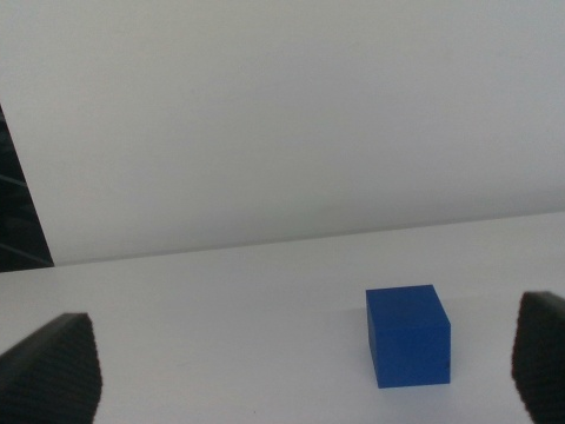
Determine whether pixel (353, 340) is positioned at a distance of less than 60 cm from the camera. yes
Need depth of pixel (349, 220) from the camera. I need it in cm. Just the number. 64.2
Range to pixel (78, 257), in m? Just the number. 0.654
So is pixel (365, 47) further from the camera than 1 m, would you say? no
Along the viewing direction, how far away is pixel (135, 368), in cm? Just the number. 42.6
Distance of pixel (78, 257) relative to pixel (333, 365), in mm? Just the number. 387
